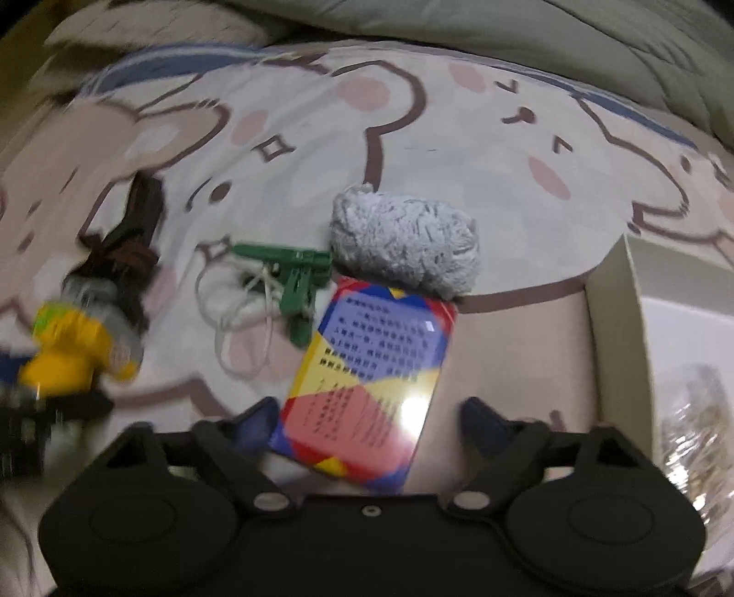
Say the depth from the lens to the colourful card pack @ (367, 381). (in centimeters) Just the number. 14.0
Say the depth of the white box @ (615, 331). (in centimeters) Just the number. 14.3
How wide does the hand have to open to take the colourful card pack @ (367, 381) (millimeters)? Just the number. 57
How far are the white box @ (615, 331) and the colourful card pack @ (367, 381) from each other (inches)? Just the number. 5.0
